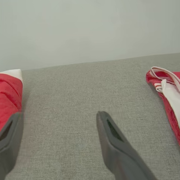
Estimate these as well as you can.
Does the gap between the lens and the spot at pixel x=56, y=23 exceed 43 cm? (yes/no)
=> Yes
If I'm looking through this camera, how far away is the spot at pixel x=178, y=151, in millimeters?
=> Around 216 mm
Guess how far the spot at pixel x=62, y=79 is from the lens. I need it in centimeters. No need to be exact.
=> Around 39 cm
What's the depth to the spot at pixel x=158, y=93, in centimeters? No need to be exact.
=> Around 29 cm
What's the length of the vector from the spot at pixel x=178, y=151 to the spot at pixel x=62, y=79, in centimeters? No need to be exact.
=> Around 25 cm
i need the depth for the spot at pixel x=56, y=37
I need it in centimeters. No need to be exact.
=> Around 60 cm
